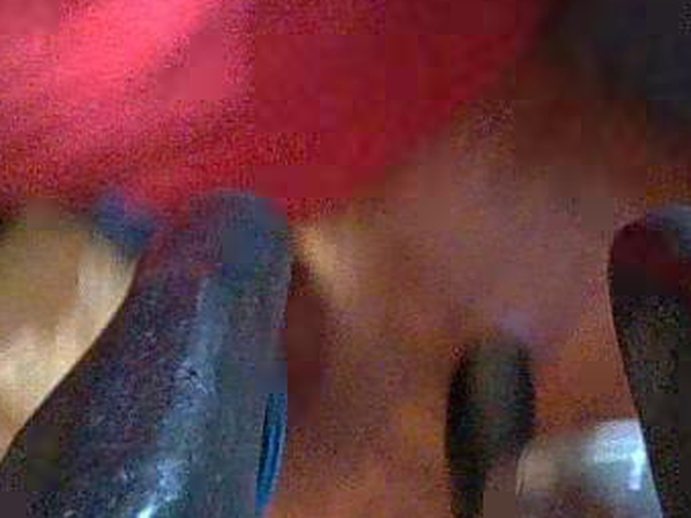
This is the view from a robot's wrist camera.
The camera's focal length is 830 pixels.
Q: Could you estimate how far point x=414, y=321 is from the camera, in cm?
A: 67.3 cm
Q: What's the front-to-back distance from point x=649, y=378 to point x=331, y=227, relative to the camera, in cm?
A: 58.2 cm
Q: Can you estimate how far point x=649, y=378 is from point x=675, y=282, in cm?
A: 1.5 cm
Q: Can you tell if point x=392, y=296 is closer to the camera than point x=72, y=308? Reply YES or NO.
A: NO
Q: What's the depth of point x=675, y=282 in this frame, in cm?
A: 8.3 cm
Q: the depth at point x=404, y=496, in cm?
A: 67.7 cm
